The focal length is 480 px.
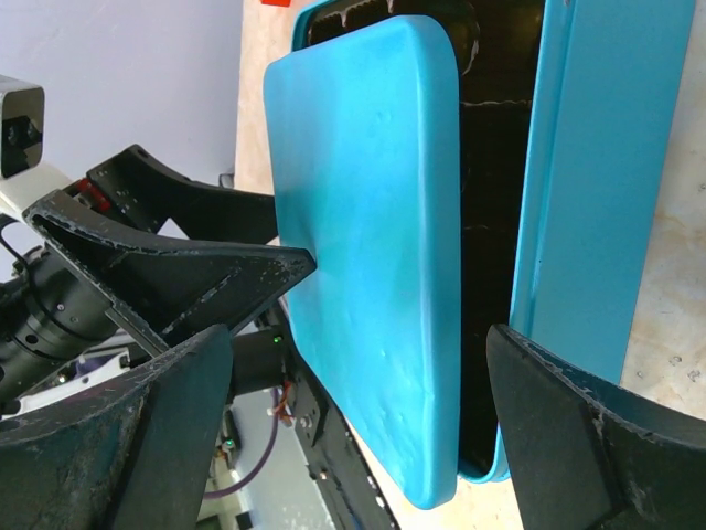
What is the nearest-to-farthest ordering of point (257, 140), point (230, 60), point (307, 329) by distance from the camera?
point (307, 329) → point (257, 140) → point (230, 60)

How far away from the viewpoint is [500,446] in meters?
0.151

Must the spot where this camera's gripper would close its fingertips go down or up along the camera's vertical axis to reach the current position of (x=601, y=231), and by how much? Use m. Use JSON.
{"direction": "up", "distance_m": 0.032}

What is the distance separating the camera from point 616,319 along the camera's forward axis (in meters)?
0.162

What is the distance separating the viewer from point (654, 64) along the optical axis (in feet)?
0.449

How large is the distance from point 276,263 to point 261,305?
0.073 feet

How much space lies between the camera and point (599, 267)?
148 millimetres

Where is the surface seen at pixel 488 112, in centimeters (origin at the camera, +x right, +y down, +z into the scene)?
(4.4, -5.0, 15.3)

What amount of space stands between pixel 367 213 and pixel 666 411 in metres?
0.117

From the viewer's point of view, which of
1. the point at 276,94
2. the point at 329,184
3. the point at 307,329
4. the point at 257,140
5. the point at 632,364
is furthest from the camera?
the point at 257,140

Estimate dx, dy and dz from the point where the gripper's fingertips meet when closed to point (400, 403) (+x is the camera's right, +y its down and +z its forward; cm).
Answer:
(1.6, 3.0, 2.9)

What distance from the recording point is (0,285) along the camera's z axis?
0.887 feet

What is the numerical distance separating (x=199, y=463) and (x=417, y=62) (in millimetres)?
121

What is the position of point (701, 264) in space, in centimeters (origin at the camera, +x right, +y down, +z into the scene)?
(11.1, 0.0, 14.6)

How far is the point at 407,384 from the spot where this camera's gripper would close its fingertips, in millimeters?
35

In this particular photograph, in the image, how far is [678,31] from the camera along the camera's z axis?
139 mm

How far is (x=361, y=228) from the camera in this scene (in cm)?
18.5

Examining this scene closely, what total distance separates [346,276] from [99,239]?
0.106 metres

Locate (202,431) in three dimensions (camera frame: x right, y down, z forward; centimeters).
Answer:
(-3.8, 4.2, 12.1)

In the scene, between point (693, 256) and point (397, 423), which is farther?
point (397, 423)

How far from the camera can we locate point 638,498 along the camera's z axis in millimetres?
65

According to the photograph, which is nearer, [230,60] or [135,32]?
[135,32]

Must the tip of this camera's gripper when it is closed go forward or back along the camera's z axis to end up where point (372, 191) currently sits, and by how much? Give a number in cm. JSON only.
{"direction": "forward", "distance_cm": 2.2}

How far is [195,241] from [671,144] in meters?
0.197

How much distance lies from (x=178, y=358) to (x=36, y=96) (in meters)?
0.207

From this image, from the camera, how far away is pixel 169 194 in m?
0.310

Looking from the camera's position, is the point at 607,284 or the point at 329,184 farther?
the point at 329,184
